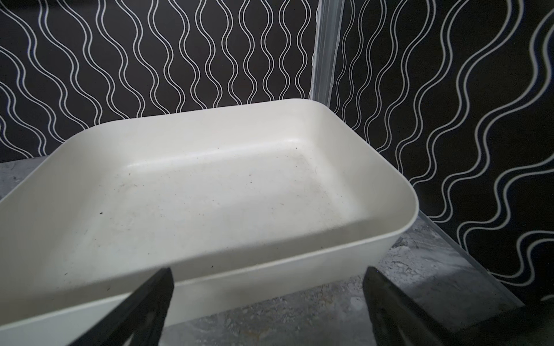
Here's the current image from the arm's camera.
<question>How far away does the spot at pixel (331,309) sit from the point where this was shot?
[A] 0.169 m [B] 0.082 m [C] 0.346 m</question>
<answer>[A] 0.169 m</answer>
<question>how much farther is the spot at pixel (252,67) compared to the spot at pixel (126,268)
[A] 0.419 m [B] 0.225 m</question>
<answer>[B] 0.225 m</answer>
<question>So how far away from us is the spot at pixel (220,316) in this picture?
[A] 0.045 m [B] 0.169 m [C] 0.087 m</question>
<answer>[B] 0.169 m</answer>
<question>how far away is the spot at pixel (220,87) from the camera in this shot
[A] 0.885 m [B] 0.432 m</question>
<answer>[B] 0.432 m</answer>
